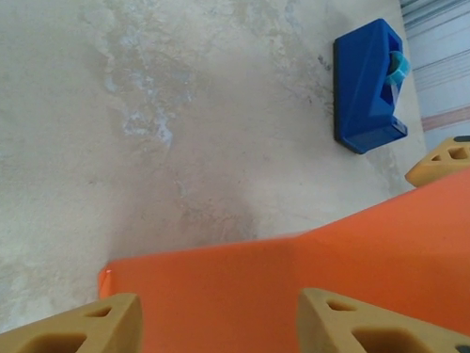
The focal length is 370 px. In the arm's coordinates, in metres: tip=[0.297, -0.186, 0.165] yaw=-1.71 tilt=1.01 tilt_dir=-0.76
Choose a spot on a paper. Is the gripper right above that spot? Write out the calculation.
Paper: at (227, 302)
Going straight down, the gripper lands at: (30, 295)
Gap right in the picture ≈ 0.045 m
Gap up in the picture ≈ -0.001 m
Picture right, in the arm's axes = (cos(yaw), sin(yaw)) = (cos(-1.71), sin(-1.71)) = (-0.139, -0.990)
Picture up, in the arm's axes = (-sin(yaw), cos(yaw)) = (0.990, -0.139)
Move = gap right × picture right + gap up × picture up = 0.045 × (-0.139, -0.990) + (-0.001) × (0.990, -0.139) = (-0.007, -0.044) m
Goal = tip + move = (0.297, -0.186) + (-0.007, -0.044) = (0.290, -0.230) m
Distance to move = √((-0.007)² + (-0.044)²) = 0.045 m
Lined up (within 0.02 m)? 0.045 ≥ 0.02, so no
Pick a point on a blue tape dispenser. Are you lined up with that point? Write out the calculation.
Blue tape dispenser: at (369, 86)
Going straight down, the gripper lands at: (30, 295)
Gap right in the picture ≈ 0.326 m
Gap up in the picture ≈ 0.234 m
Picture right, in the arm's axes = (cos(yaw), sin(yaw)) = (cos(-1.71), sin(-1.71)) = (-0.139, -0.990)
Picture up, in the arm's axes = (-sin(yaw), cos(yaw)) = (0.990, -0.139)
Move = gap right × picture right + gap up × picture up = 0.326 × (-0.139, -0.990) + 0.234 × (0.990, -0.139) = (0.186, -0.355) m
Goal = tip + move = (0.297, -0.186) + (0.186, -0.355) = (0.483, -0.541) m
Distance to move = √(0.186² + (-0.355)²) = 0.401 m
Lined up (within 0.02 m)? 0.401 ≥ 0.02, so no
